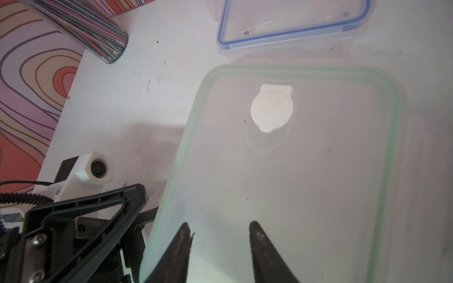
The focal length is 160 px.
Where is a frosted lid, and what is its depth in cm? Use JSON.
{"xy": [255, 22], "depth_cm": 22.8}
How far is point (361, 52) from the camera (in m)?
0.163
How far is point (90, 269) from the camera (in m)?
0.106
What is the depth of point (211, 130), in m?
0.209
